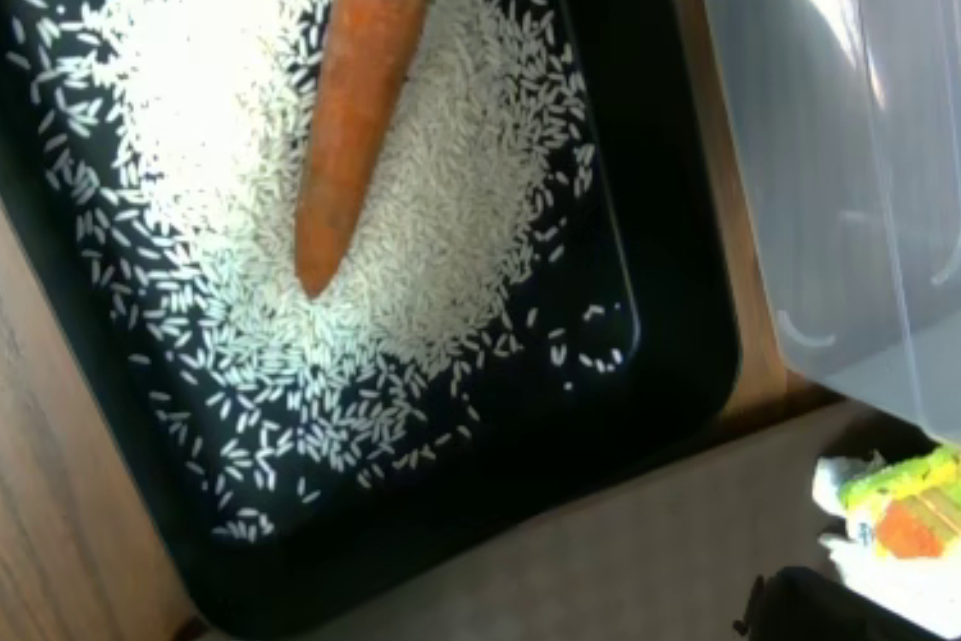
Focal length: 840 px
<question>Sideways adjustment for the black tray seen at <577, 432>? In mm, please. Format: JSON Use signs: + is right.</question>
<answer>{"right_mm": 77}</answer>
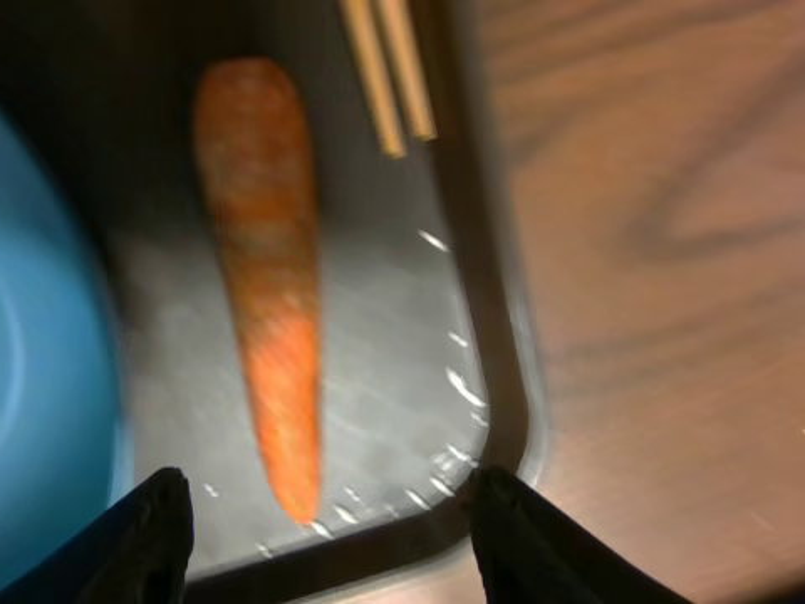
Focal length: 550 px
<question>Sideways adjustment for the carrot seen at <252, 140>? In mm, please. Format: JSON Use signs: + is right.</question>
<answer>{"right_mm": -18}</answer>
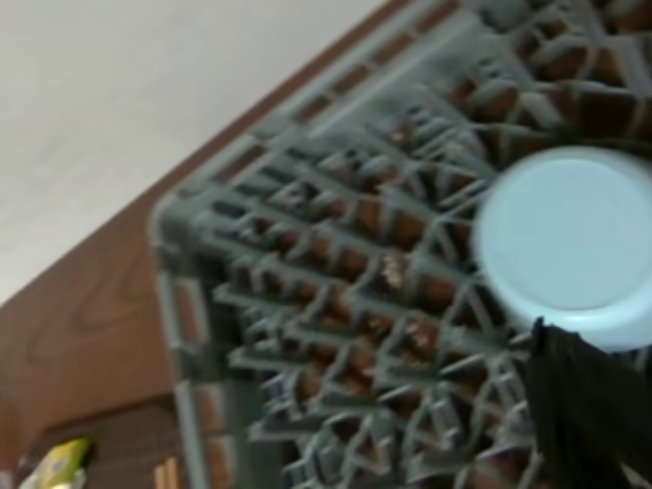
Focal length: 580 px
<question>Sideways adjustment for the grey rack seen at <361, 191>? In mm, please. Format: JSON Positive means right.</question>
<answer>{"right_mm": 94}</answer>
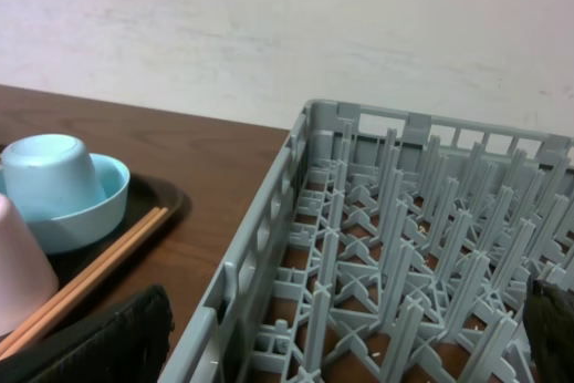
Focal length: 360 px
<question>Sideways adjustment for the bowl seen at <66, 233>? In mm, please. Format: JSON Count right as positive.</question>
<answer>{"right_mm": -230}</answer>
